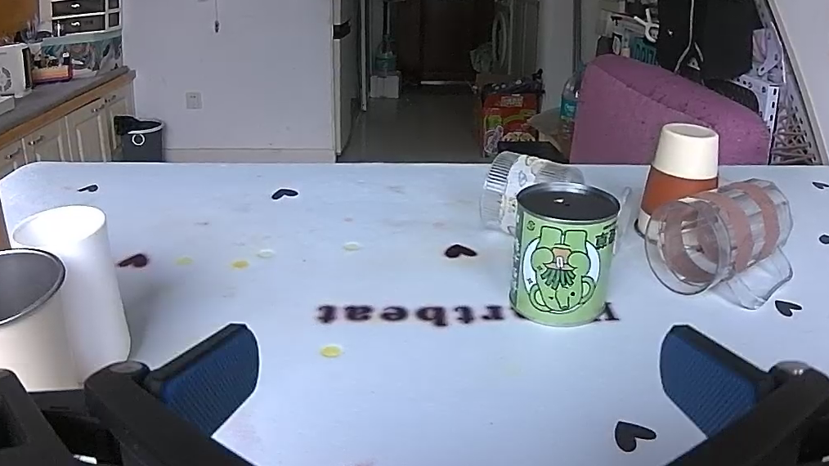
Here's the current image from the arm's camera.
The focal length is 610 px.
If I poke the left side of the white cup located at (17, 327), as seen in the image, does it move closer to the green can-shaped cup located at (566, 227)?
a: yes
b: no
a

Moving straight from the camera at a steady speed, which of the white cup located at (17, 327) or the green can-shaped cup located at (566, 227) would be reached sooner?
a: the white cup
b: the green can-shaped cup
a

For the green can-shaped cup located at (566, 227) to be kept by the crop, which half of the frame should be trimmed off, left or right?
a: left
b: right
a

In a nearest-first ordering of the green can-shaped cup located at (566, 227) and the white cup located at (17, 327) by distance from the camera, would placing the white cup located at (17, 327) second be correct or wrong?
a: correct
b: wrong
b

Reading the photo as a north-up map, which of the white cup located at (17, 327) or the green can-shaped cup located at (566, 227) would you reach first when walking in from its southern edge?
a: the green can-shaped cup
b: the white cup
b

